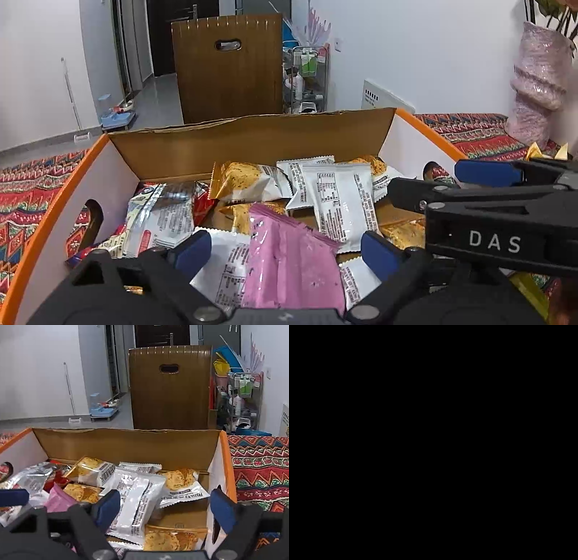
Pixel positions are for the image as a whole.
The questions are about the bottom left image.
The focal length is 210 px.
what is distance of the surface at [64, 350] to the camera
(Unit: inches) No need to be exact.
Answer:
Approximately 93 in.
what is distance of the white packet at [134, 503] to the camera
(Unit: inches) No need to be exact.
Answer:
Approximately 9 in.
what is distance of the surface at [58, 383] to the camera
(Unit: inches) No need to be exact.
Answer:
Approximately 103 in.
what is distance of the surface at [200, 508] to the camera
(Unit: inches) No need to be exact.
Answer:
Approximately 9 in.
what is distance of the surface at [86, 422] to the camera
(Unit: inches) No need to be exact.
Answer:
Approximately 105 in.
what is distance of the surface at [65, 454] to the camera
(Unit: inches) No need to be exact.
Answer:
Approximately 13 in.
